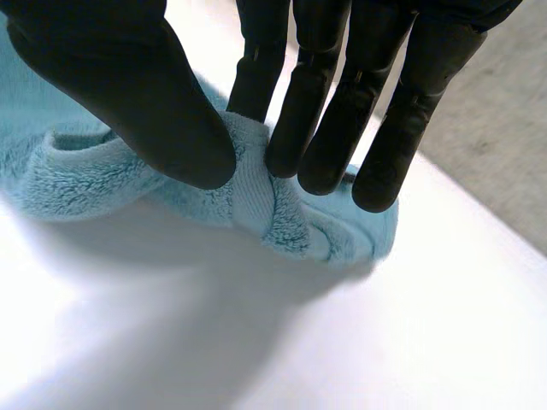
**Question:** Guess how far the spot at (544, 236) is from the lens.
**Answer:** The spot at (544, 236) is at a depth of 54.5 cm.

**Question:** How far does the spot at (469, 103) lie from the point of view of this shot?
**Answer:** The camera is separated from the spot at (469, 103) by 56.8 cm.

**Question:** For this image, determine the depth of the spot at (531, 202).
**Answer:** Measured from the camera, the spot at (531, 202) is 54.6 cm away.

